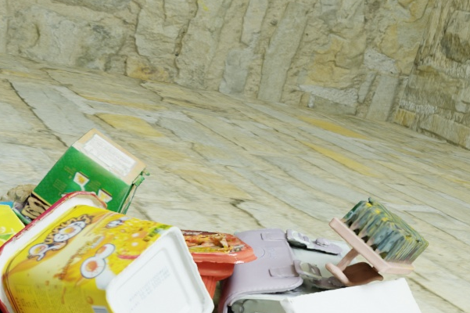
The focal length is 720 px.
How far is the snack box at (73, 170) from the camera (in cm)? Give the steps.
Endpoints: (104, 134), (26, 222)
Physical span ≈ 13.5 cm
Apparent span = sqrt((104 - 26)^2 + (222 - 134)^2) = 118 px
Depth = focal length * physical span / apparent span = 720 * 13.5 / 118 = 82.4 cm
